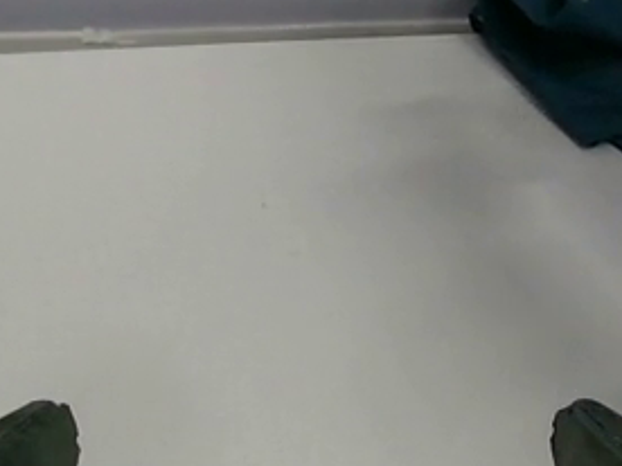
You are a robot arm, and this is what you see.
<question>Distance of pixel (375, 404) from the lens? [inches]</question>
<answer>21.1 inches</answer>
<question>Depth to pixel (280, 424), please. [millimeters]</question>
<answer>506 millimeters</answer>
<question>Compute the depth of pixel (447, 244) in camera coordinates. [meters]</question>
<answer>0.671 meters</answer>
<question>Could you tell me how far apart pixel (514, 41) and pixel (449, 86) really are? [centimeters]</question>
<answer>10.8 centimeters</answer>
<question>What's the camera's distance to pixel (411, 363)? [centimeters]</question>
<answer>57.1 centimeters</answer>
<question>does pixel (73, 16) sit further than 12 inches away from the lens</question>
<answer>yep</answer>
